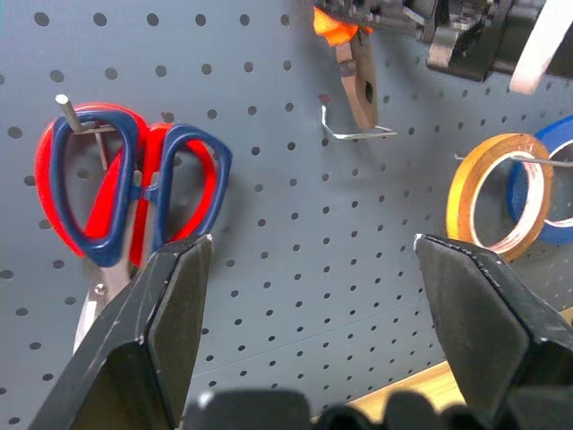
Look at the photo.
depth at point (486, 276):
3 inches
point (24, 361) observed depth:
8 inches
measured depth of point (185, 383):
3 inches
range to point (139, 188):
7 inches
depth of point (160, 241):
7 inches
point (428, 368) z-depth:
14 inches
